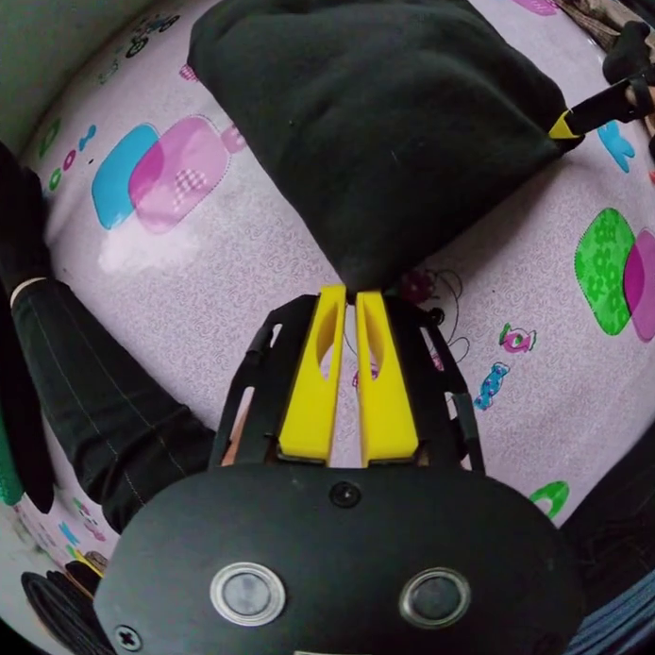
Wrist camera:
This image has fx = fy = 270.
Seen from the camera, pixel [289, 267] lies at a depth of 9.3 inches.
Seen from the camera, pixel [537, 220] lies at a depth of 7.9 inches.
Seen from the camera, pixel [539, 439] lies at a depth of 8.7 inches.
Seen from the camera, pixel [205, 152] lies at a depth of 9.2 inches.
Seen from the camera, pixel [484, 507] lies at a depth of 1.8 inches.
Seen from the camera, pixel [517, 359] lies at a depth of 8.5 inches.
